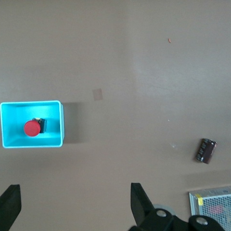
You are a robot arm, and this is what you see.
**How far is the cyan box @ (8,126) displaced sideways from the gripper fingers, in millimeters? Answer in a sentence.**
For the fingers to line up with the cyan box @ (8,126), the hand should shift 190 millimeters left.

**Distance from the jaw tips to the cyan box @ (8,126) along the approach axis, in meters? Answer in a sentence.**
Measured along the approach axis, the fingertips are short of the cyan box @ (8,126) by 0.299 meters.

